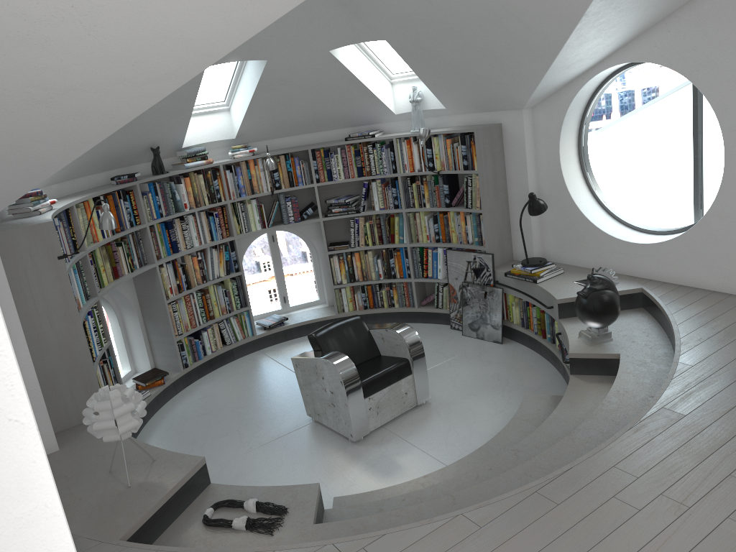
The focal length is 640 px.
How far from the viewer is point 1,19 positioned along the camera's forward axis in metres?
1.98

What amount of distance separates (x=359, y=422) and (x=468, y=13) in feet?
10.0

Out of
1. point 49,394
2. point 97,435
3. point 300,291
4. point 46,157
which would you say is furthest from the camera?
point 300,291

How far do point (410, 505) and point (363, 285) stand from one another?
3.76m

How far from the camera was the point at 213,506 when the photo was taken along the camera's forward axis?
11.2ft

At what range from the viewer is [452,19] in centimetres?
456

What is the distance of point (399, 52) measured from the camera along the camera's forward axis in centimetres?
543

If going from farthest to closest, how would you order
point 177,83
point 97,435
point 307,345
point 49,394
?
point 307,345
point 49,394
point 97,435
point 177,83

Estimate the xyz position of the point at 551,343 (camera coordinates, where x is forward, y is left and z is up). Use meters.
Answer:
(5.62, -1.62, -0.76)

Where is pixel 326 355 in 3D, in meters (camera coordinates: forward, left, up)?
(4.87, 0.32, -0.75)

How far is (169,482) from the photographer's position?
3429 millimetres

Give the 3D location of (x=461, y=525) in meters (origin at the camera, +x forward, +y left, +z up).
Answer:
(2.78, -0.41, -1.17)

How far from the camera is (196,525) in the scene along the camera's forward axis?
332cm

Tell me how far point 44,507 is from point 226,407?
4356mm

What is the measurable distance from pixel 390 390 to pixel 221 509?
1856 mm

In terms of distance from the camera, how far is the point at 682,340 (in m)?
4.18

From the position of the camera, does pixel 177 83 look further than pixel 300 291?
No

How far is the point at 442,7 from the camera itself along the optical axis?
14.5ft

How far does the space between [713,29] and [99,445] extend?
491cm

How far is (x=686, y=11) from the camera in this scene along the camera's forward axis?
14.8 ft

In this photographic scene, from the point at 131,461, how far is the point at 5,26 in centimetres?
256

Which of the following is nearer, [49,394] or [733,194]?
[49,394]

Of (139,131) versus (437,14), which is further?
(139,131)
